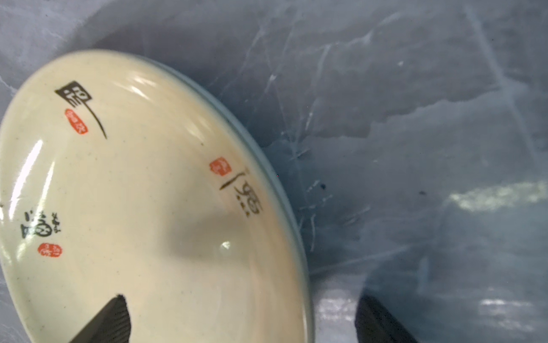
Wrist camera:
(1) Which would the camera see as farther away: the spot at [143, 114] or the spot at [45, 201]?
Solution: spot at [45, 201]
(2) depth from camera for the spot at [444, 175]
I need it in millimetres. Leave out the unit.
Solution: 87
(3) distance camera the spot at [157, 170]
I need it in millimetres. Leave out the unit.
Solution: 108
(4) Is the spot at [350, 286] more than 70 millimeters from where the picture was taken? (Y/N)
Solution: Y
